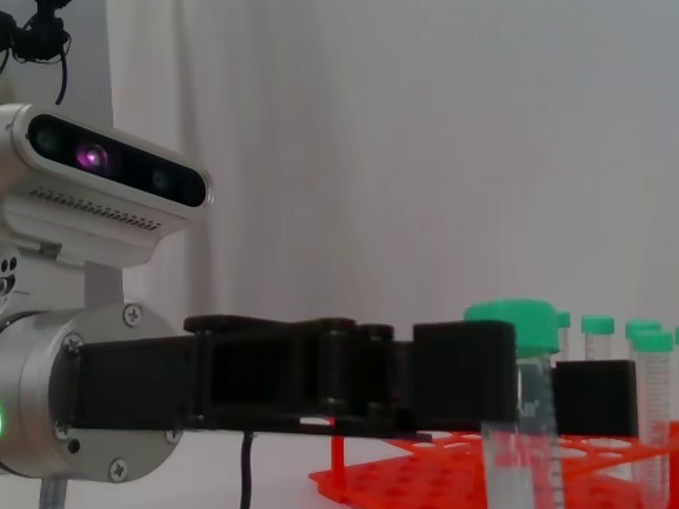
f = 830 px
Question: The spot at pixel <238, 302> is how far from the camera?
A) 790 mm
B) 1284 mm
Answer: B

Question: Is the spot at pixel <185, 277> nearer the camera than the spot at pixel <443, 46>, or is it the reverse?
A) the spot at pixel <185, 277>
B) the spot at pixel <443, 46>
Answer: B

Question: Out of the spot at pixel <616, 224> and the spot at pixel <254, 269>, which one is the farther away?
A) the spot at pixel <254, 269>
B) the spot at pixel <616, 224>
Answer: A

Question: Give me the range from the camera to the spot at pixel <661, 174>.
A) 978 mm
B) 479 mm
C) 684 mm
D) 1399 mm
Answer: C

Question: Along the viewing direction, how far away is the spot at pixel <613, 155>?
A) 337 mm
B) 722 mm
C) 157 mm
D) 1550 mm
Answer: B

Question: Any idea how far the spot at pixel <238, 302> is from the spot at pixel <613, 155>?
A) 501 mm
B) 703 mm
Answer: B

